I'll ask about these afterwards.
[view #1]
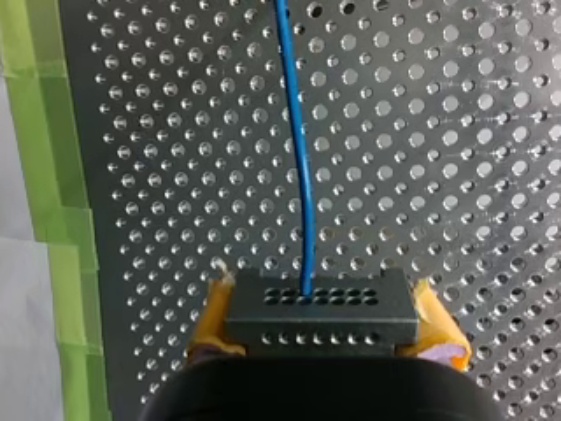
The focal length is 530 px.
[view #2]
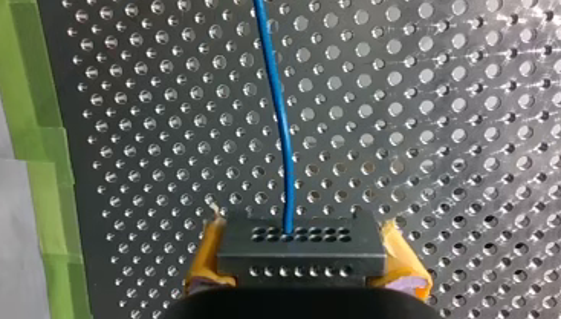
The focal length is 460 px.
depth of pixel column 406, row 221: 13 inches
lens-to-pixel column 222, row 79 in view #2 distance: 13 inches
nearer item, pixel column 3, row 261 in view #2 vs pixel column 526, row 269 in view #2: pixel column 526, row 269 in view #2
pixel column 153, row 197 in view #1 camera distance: 15 inches
